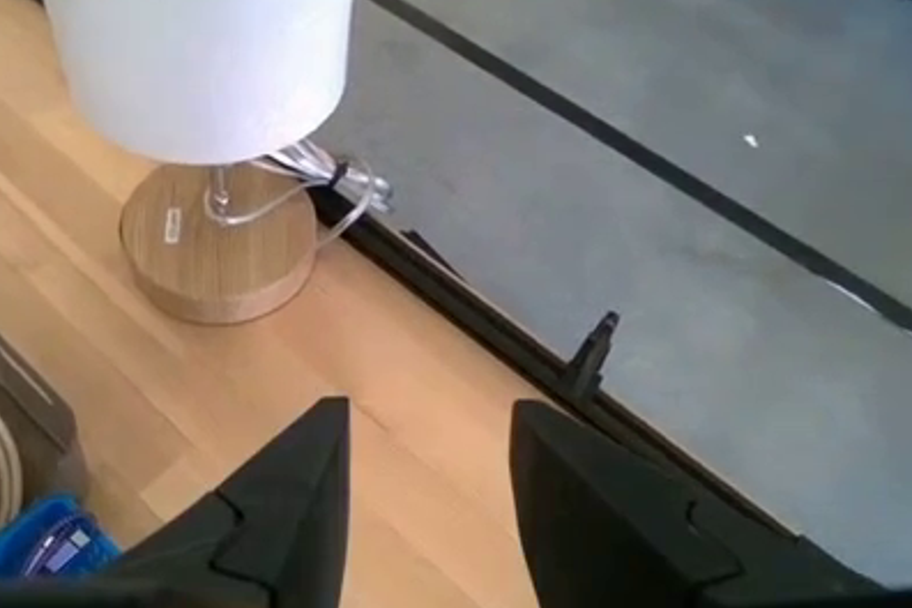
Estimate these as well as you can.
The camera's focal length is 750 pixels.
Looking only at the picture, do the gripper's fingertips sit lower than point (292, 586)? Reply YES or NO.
NO.
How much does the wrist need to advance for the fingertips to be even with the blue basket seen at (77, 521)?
About 22.9 cm.
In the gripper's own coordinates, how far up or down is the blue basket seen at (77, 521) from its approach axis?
18.9 cm down.
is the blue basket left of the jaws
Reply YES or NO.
YES.
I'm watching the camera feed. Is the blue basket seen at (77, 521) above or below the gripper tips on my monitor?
Below.
